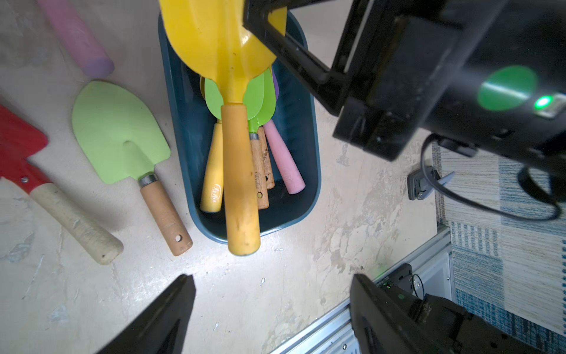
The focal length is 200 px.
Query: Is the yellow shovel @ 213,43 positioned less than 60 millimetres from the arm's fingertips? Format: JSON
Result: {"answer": false}
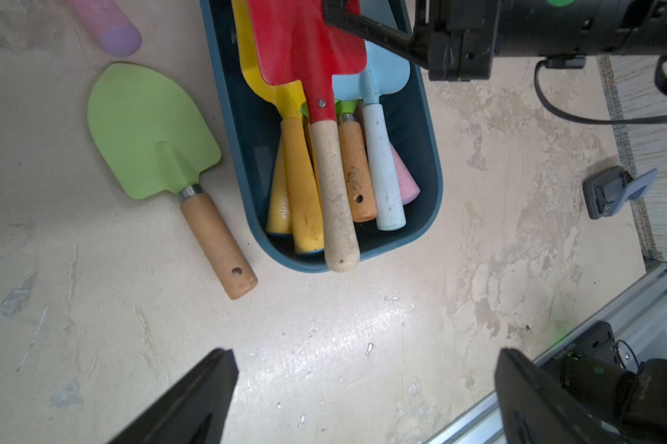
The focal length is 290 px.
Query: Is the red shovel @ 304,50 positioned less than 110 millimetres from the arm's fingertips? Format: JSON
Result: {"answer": false}
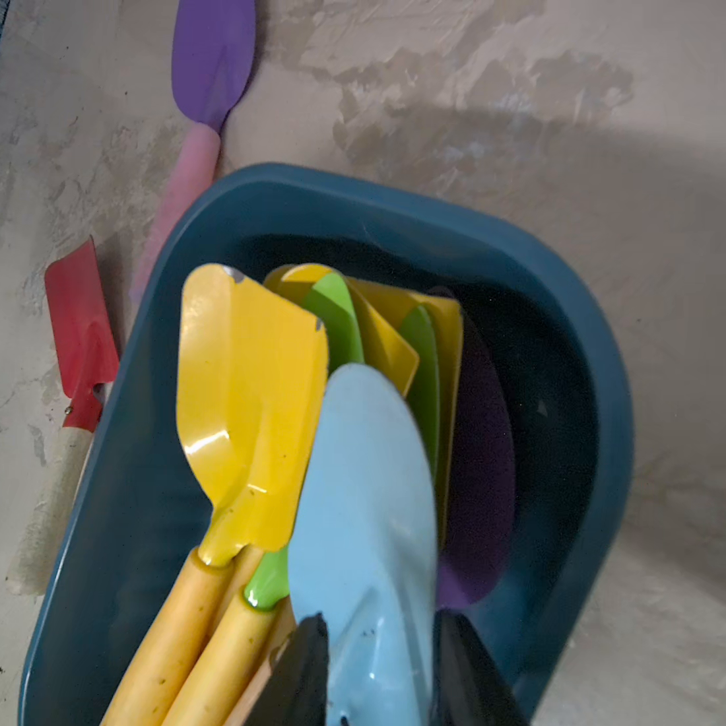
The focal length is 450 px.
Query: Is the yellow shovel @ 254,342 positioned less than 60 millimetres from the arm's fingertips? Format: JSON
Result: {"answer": false}
